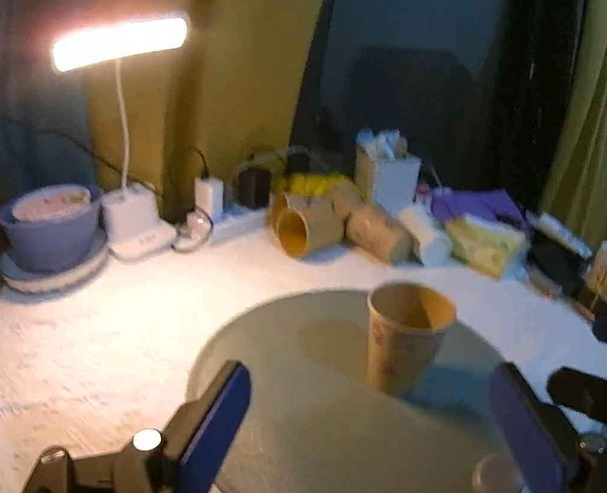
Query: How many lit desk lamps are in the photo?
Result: There is one lit desk lamp.
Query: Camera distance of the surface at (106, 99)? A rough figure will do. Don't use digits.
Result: four hundred twenty-five millimetres
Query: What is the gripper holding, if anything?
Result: Nothing
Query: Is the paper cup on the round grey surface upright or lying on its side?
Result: The paper cup is standing upright.
